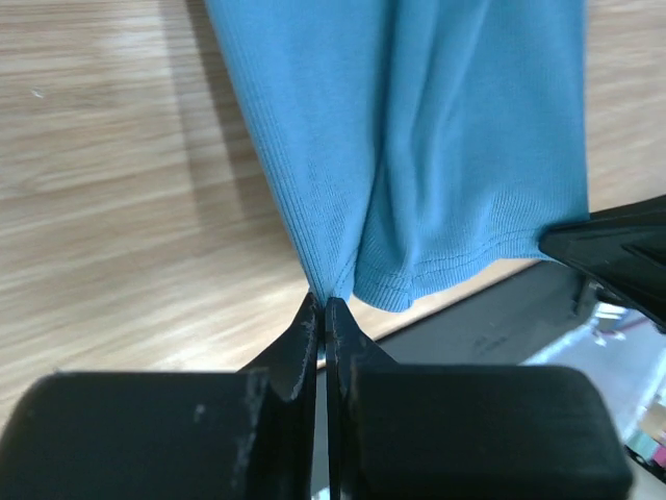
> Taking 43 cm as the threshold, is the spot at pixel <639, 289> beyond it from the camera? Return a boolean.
False
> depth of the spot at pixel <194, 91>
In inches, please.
5
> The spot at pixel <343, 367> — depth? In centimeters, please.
8
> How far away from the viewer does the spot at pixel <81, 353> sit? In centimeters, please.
15
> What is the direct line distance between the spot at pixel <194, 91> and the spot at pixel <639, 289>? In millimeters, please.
207
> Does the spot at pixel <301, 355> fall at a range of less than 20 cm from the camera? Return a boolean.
True
